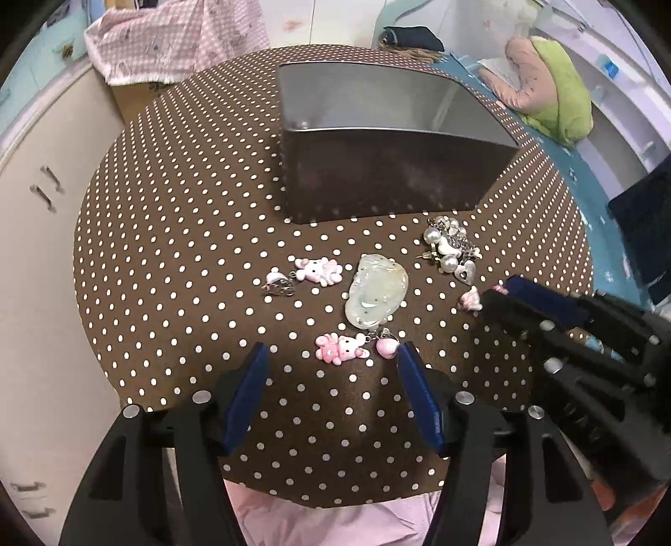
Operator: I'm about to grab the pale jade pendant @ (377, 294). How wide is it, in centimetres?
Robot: Roughly 2.8 centimetres.
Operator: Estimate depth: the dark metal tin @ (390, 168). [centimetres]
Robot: Roughly 12.5 centimetres from the viewpoint.
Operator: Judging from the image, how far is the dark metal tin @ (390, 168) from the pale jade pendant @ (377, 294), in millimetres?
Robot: Approximately 67 millimetres.
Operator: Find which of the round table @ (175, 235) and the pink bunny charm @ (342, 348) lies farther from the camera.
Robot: The round table is more distant.
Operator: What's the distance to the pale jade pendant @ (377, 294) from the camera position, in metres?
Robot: I'd say 0.134 metres.
